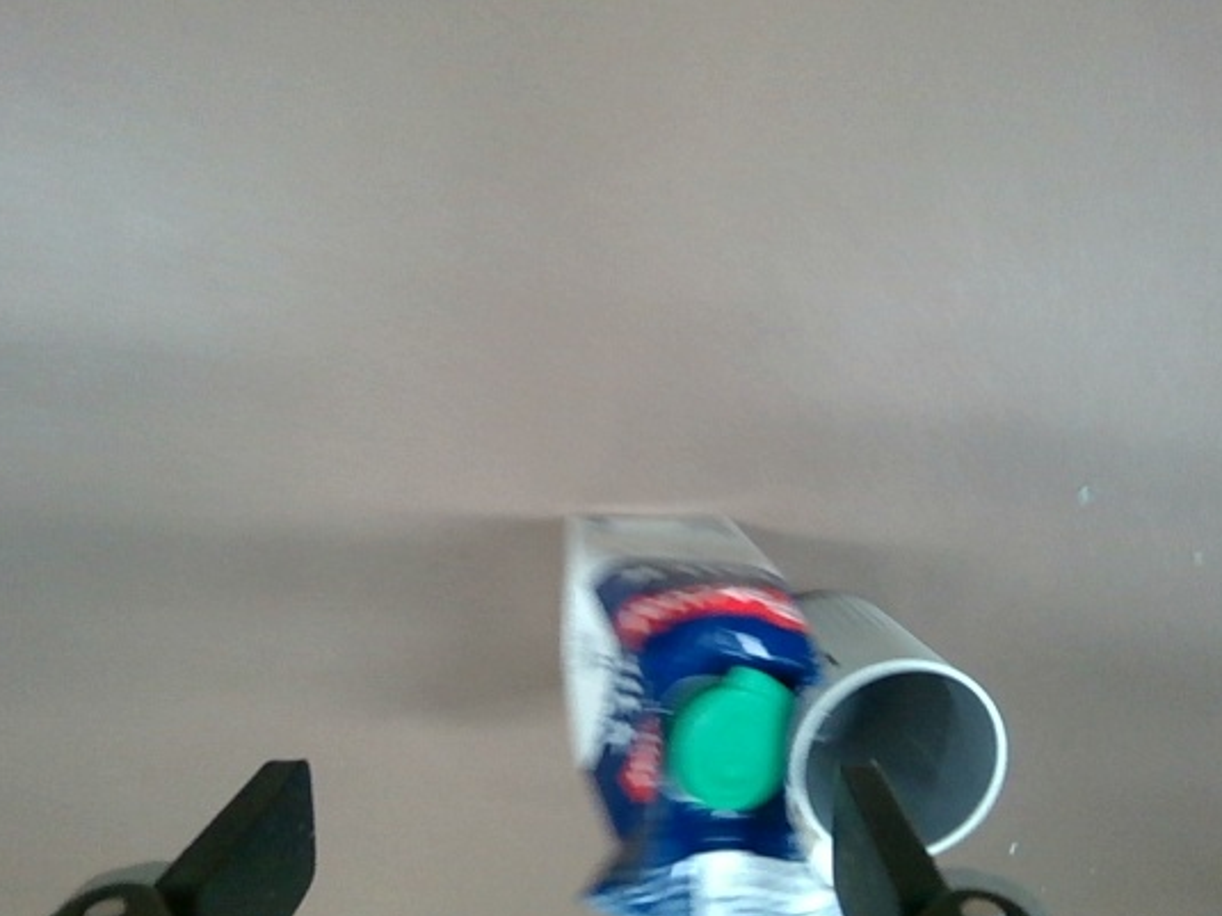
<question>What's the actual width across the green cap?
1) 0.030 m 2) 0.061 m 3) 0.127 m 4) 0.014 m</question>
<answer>1</answer>
